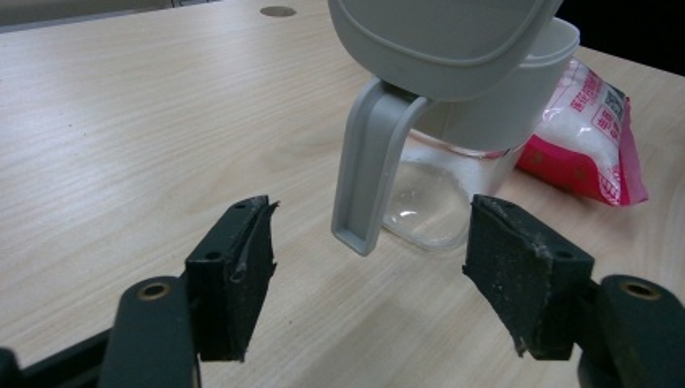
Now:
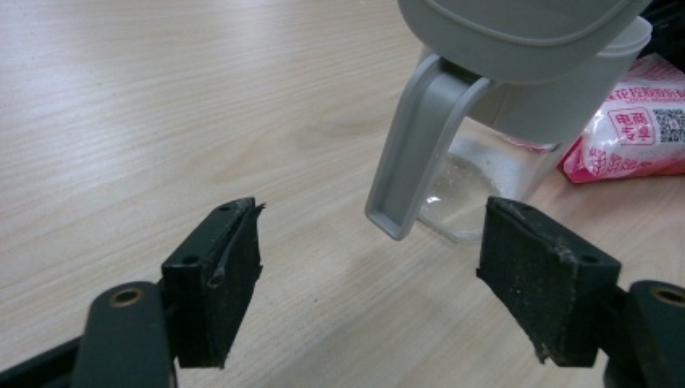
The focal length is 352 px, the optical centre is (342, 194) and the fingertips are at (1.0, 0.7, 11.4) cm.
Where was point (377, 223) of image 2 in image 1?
[344, 241]
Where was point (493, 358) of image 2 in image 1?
[467, 362]
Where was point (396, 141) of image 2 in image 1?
[350, 161]
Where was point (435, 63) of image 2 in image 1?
[377, 86]
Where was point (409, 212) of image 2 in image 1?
[370, 228]
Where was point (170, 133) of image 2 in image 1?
[142, 168]
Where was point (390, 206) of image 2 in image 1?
[354, 223]
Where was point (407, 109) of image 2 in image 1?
[356, 130]
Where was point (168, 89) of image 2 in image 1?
[139, 124]
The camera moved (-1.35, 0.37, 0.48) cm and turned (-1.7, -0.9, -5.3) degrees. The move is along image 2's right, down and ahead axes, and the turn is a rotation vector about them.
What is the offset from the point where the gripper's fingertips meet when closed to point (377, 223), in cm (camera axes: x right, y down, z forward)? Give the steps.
In image 1: (344, 241)
Lens distortion: small
Corrected for the turn = (344, 241) rotated by (1.7, 0.9, 5.3) degrees = (346, 231)
Parallax in x = 346 - 377 = -31 px
Pixels from centre = 346 - 342 = 4 px
Depth = (focal length * move right - pixels from centre * move ahead) / parallax = (352 * (-1.35) - 4 * 0.48) / (-31) = (-475.2 - 1.92) / (-31) = -477.12 / (-31) = 15.4 cm
Right of the camera = (x - centre x) * depth / focal length = (377 - 342) * 15.4 / 352 = 1.5 cm
Down from the camera = (y - centre y) * depth / focal length = (223 - 194) * 15.4 / 352 = 1.3 cm
From the fingertips = (right, down, depth) - fingertips = (1.5, 1.3, 15.4) - (1.0, 0.7, 11.4) = (0.5, 0.6, 4.0) cm
Is that point where the fingertips would close? no
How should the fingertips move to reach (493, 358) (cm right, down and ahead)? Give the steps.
In image 1: (467, 362)
Lens distortion: small
Corrected for the turn = (467, 362) rotated by (1.7, 0.9, 5.3) degrees = (456, 361)
Parallax in x = 456 - 493 = -37 px
Pixels from centre = 456 - 342 = 114 px
Depth = (focal length * move right - pixels from centre * move ahead) / parallax = (352 * (-1.35) - 114 * 0.48) / (-37) = (-475.2 - 54.72) / (-37) = -529.92 / (-37) = 14.3 cm
Right of the camera = (x - centre x) * depth / focal length = (493 - 342) * 14.3 / 352 = 6.1 cm
Down from the camera = (y - centre y) * depth / focal length = (358 - 194) * 14.3 / 352 = 6.7 cm
From the fingertips = (right, down, depth) - fingertips = (6.1, 6.7, 14.3) - (1.0, 0.7, 11.4) = (5.1, 6.0, 2.9) cm
Is that point where the fingertips would close? no
